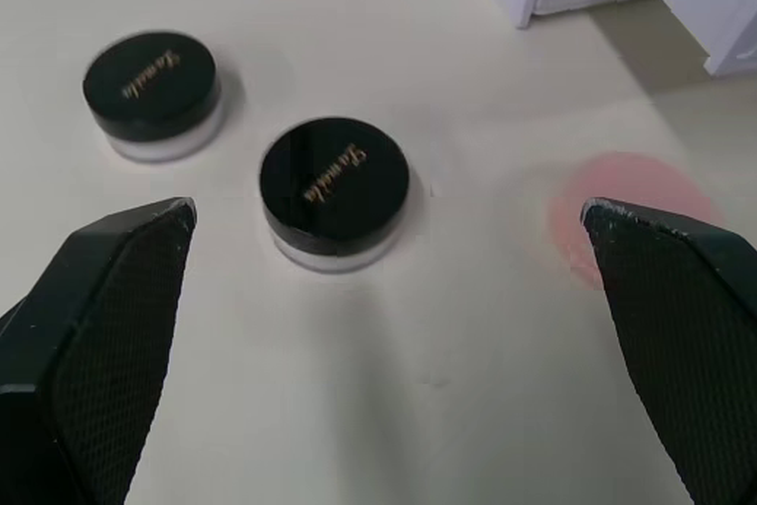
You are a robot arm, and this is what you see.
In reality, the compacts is 5.4 centimeters wide.
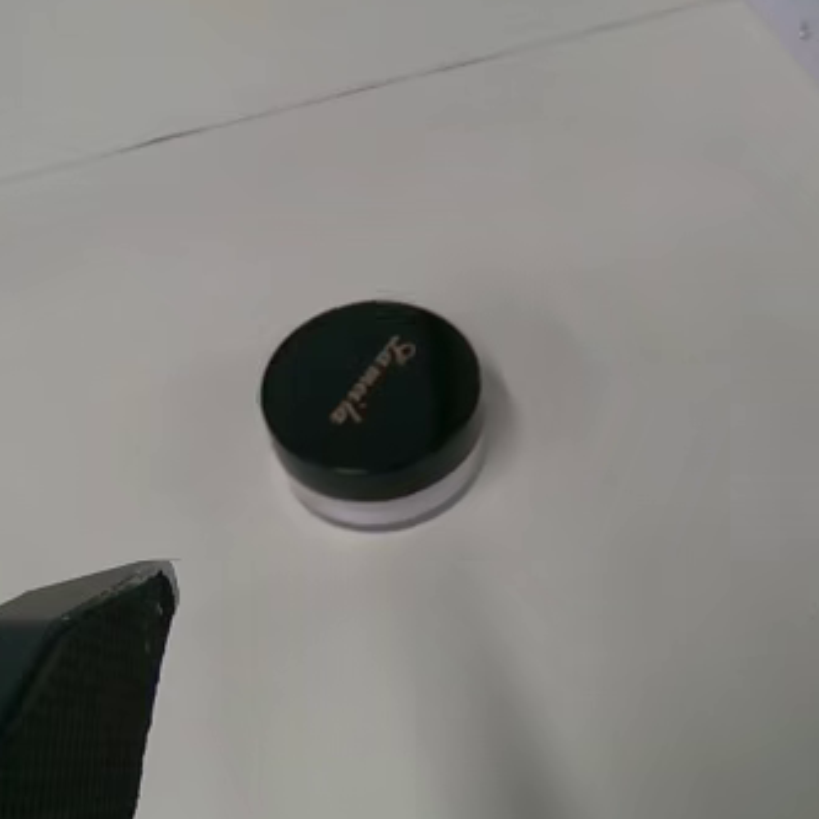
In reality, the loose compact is 5.5 centimeters wide.
